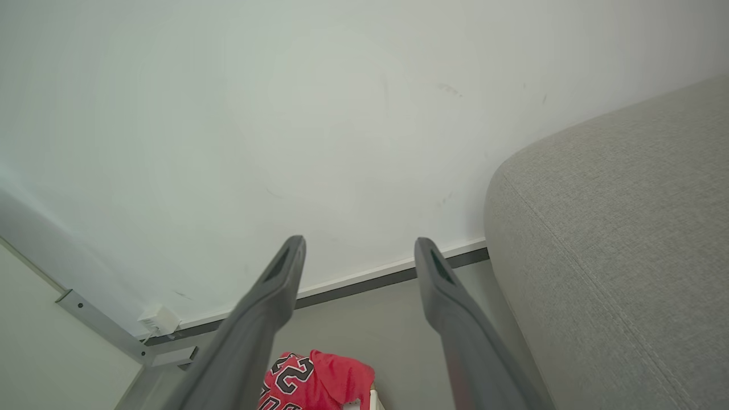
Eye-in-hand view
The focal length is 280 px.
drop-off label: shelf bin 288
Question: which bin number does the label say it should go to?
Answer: it should go to bin 288.

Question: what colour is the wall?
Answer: the wall is white, with a few faint scuff marks.

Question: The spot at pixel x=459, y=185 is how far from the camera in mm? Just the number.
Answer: 600

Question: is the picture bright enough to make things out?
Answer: yes, the lighting is soft and a bit dull but things are easy to make out.

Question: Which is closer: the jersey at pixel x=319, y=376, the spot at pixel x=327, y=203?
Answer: jersey at pixel x=319, y=376

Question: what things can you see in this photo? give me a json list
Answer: ["gripper fingers", "wall", "baseboard", "floor", "rounded fabric furniture", "jersey", "small white box by the wall", "metal bracket"]

